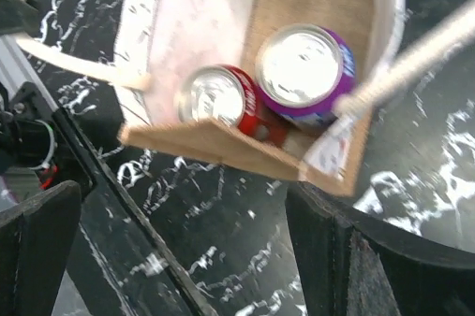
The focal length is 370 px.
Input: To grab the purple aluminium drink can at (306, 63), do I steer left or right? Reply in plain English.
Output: In the photo, the purple aluminium drink can at (306, 63) is found to the right of the gripper.
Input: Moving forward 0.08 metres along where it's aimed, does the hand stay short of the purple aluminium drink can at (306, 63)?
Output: Yes.
